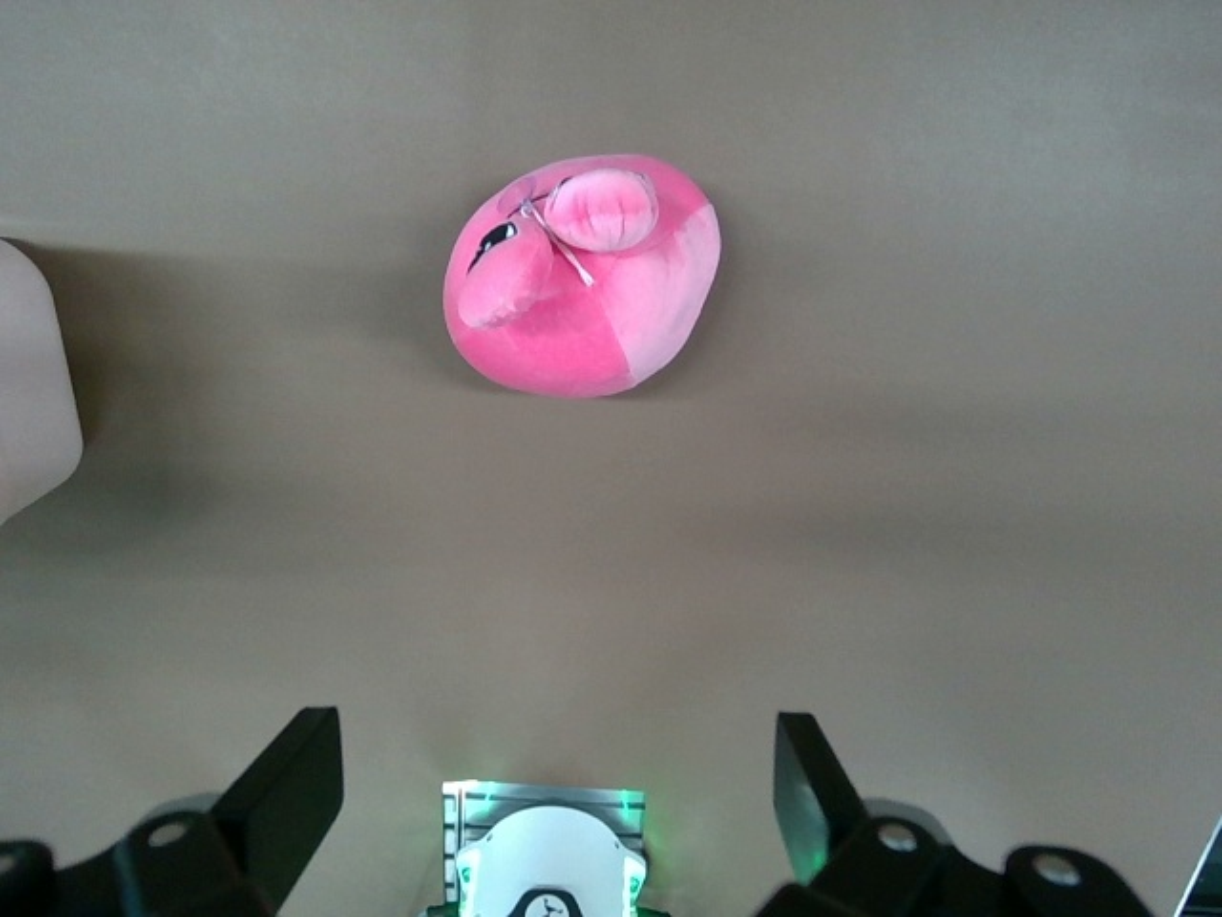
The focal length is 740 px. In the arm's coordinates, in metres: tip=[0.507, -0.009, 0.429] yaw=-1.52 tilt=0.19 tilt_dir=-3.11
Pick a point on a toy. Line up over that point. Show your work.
Toy: pixel (579, 276)
Spot straight below the gripper: (597, 370)
Gap right in the image ≈ -0.006 m
Gap up in the image ≈ 0.081 m
Image right, in the arm's axes = (cos(yaw), sin(yaw)) = (cos(-1.52), sin(-1.52)) = (0.051, -0.999)
Image up, in the arm's axes = (-sin(yaw), cos(yaw)) = (0.999, 0.051)
Move = gap right * image right + gap up * image up = -0.006 * (0.051, -0.999) + 0.081 * (0.999, 0.051) = (0.081, 0.010) m
Goal = tip + move = (0.507, -0.009) + (0.081, 0.010) = (0.588, 0.001) m
Length of the move = sqrt(0.081^2 + 0.010^2) = 0.082 m
Lined up before moving (within 0.02 m)? 0.082 >= 0.02, so no
